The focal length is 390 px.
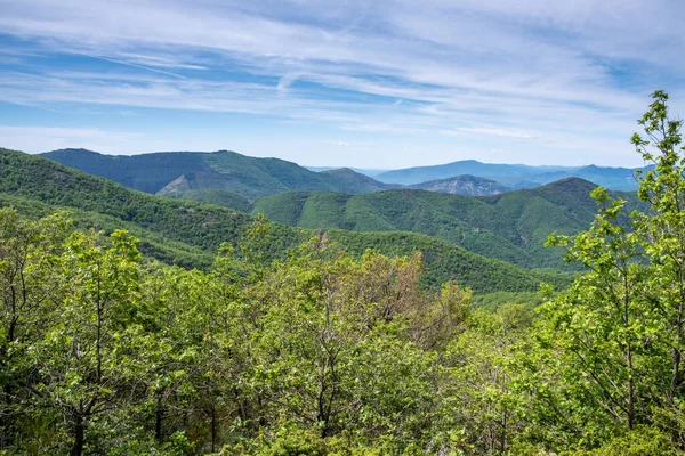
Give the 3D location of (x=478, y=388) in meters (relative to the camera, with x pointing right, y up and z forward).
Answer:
(5.13, -6.03, 14.71)

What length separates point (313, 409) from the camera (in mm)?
12594

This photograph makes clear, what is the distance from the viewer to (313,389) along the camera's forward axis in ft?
39.8

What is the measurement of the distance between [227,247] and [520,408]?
62.9 feet

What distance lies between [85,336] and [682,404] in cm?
1810

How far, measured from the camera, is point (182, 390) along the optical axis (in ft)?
48.2

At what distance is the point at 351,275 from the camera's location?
95.1ft

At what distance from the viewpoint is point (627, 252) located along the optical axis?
11180 mm

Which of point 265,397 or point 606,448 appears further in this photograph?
point 265,397

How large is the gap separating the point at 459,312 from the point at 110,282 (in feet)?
107

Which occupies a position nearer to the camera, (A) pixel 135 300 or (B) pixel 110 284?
(B) pixel 110 284

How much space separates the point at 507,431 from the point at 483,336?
11339mm

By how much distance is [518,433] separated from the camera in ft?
40.7

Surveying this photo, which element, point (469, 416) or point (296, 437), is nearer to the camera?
point (296, 437)

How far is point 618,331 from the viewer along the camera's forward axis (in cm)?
1067

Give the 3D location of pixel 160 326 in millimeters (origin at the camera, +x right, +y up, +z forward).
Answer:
(-8347, -4527, 17938)

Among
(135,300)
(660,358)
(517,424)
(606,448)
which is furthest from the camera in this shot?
(135,300)

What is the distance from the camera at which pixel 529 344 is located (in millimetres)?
20578

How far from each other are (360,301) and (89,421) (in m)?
9.78

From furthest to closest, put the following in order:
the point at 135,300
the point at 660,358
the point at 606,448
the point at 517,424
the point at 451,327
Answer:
the point at 451,327 > the point at 135,300 > the point at 517,424 > the point at 660,358 > the point at 606,448

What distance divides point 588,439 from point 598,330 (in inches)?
129

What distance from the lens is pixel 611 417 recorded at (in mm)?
11727

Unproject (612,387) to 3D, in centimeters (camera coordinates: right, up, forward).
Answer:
(805, -475, 1166)
